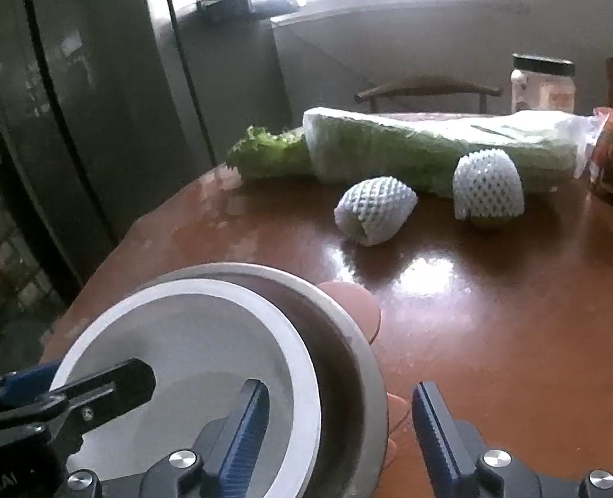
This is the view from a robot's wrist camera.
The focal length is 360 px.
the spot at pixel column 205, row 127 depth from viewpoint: 35 inches.
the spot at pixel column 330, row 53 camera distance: 47 inches.
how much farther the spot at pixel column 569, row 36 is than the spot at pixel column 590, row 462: 29 inches.
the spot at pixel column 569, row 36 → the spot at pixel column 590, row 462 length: 54 inches.
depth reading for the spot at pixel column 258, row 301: 5 inches.
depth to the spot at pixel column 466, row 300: 9 inches.
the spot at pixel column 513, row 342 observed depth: 8 inches.
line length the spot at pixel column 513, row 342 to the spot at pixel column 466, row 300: 2 inches.
